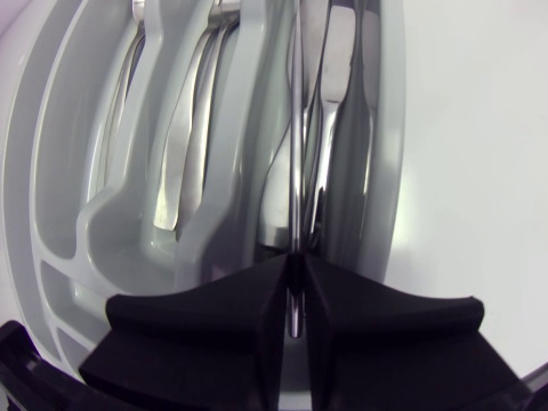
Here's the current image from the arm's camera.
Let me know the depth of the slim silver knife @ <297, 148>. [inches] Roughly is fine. 5in
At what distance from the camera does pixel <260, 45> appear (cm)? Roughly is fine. 11cm
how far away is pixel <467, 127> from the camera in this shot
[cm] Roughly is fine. 11cm
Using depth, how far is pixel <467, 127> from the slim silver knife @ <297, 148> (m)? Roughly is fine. 0.10m
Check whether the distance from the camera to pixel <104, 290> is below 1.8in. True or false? false
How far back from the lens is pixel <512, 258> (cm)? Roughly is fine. 10cm
